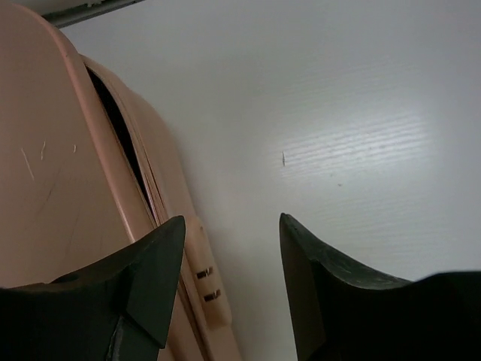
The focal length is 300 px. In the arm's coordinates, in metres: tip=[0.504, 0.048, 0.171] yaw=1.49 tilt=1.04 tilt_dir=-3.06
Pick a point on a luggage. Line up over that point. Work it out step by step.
Luggage: at (122, 182)
Where the gripper would land: (275, 223)
Error right in the picture ≈ -0.063 m
Error up in the picture ≈ 0.022 m
Picture right, in the arm's axes = (cos(yaw), sin(yaw)) = (cos(1.49), sin(1.49)) = (0.081, 0.997)
Picture up, in the arm's axes = (-sin(yaw), cos(yaw)) = (-0.997, 0.081)
Move = error right × picture right + error up × picture up = -0.063 × (0.081, 0.997) + 0.022 × (-0.997, 0.081) = (-0.027, -0.061) m
Target = tip + move = (0.504, 0.048) + (-0.027, -0.061) = (0.477, -0.013) m
Distance to move = √((-0.027)² + (-0.061)²) = 0.067 m
Already lined up (within 0.02 m)? 0.067 ≥ 0.02, so no
